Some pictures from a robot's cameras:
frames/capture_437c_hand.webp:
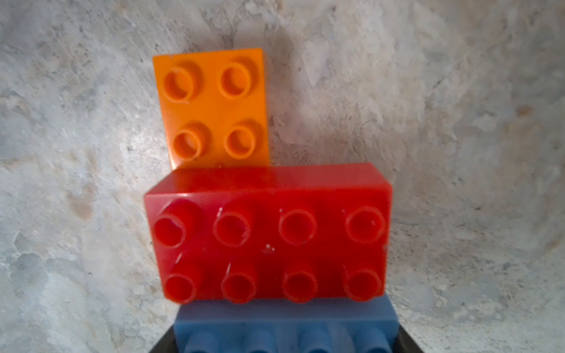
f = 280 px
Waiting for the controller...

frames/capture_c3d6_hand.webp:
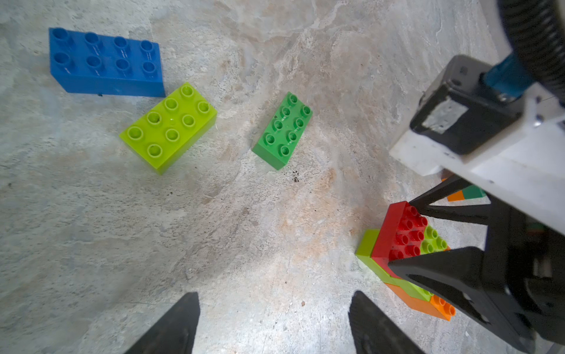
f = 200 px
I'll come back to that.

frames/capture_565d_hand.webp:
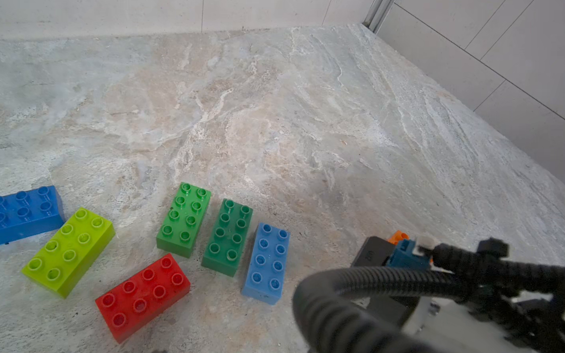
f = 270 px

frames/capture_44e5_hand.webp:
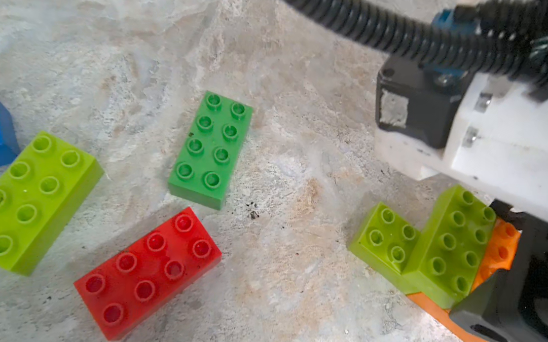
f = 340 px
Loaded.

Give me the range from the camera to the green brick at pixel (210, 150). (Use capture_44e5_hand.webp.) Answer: 21 centimeters
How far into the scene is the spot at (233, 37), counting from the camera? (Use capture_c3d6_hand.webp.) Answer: 20 centimeters
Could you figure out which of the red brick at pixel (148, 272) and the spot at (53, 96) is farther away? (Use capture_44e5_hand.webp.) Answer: The spot at (53, 96)
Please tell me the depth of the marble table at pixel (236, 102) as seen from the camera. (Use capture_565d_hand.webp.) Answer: 38 centimeters
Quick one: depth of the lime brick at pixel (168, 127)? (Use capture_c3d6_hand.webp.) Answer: 14 centimeters
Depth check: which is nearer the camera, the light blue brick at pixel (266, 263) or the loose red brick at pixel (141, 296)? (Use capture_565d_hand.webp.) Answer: The loose red brick
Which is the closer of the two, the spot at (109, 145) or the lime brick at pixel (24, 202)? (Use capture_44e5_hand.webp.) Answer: The lime brick at pixel (24, 202)
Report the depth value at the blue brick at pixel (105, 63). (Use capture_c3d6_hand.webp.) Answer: 13 centimeters
